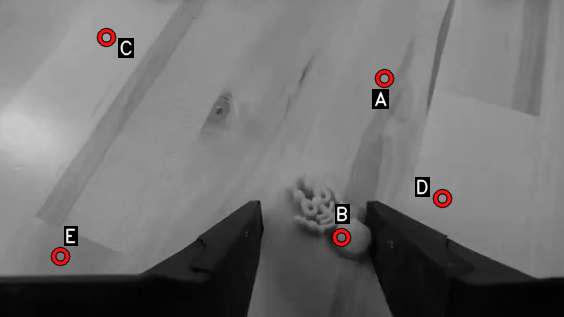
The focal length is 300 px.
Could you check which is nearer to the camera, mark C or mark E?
mark E
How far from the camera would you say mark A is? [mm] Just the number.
123
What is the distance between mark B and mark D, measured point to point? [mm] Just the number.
39
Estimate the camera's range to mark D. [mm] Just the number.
104
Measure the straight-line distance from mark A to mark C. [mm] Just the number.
127
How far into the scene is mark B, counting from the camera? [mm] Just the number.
99
